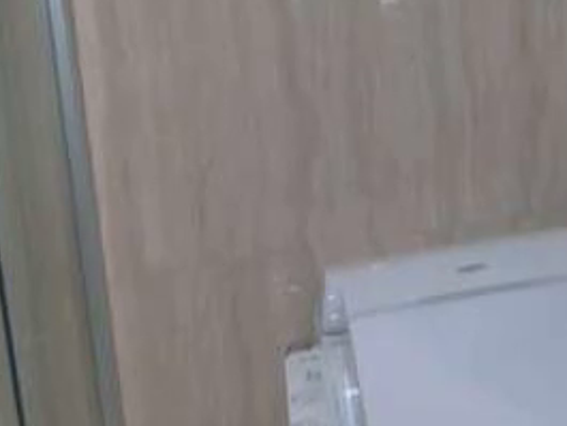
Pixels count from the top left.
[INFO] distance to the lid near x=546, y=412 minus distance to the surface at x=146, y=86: -381 mm
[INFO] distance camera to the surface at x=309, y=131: 1192 mm
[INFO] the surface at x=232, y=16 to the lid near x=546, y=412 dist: 683 mm
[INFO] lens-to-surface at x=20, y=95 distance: 1072 mm
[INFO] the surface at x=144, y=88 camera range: 1182 mm
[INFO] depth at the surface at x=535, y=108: 1171 mm
